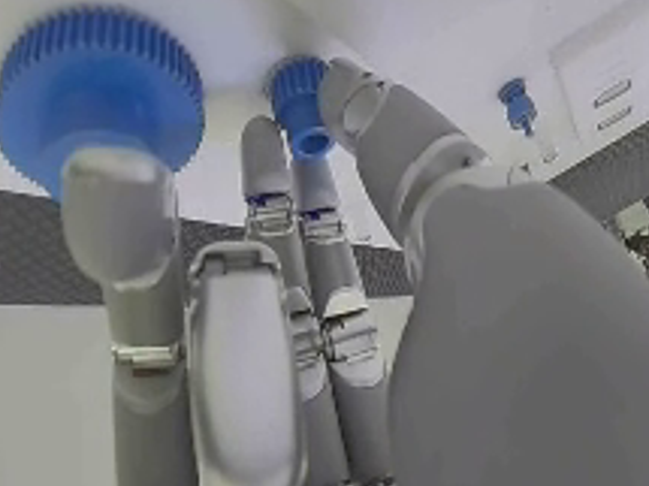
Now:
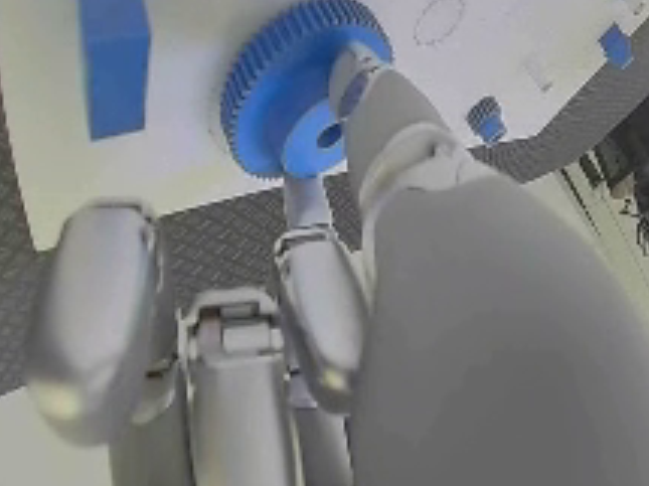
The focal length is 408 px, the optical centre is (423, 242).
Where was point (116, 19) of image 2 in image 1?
moved
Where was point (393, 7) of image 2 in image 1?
[223, 48]
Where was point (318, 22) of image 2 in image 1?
[98, 28]
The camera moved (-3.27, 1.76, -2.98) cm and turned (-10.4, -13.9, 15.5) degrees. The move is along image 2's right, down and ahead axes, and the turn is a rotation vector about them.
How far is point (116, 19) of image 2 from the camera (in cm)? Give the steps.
In image 1: it moved, so can't triangulate
Depth by eye ≈ 5.5 cm
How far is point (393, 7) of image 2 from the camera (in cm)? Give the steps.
In image 1: (223, 48)
Lens distortion: too large to triangulate
Depth by eye ≈ 13.5 cm
